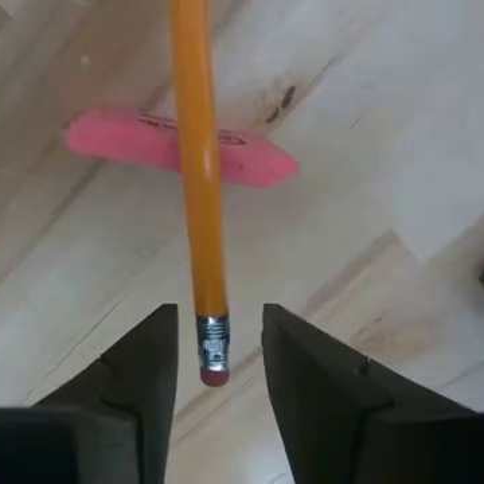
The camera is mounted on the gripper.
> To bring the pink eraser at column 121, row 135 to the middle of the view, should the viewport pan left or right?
Left.
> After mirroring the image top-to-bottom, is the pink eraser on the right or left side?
Left.
